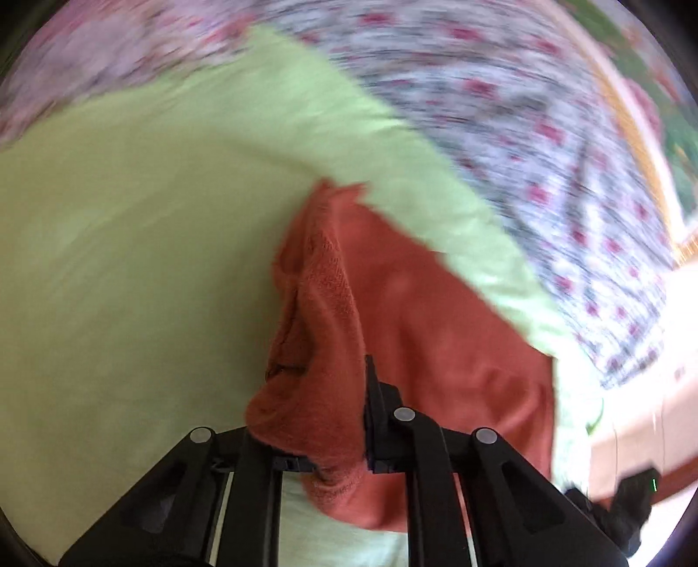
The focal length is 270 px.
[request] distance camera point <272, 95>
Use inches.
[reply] 11.0
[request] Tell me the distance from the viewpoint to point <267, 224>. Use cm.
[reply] 21.0
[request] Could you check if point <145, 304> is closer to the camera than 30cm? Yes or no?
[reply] yes
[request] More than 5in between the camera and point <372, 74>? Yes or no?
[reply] yes
